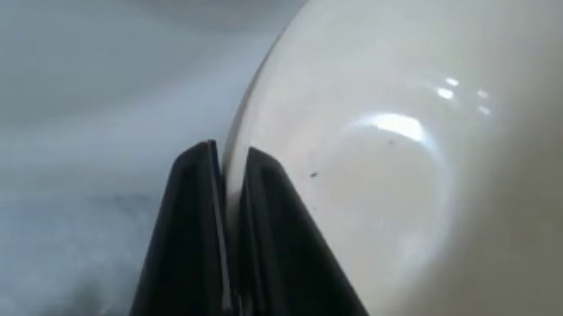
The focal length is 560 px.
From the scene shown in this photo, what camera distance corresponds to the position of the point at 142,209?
794 mm

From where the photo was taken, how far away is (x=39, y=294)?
2.359 feet

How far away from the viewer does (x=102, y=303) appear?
2.468ft

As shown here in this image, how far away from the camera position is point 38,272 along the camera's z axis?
72.1 centimetres

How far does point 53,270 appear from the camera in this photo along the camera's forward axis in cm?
73.0

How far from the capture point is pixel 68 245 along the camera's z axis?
743 millimetres

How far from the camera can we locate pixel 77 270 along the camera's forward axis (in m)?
0.743

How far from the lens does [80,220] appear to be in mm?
754

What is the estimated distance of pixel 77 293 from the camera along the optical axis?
0.740 meters
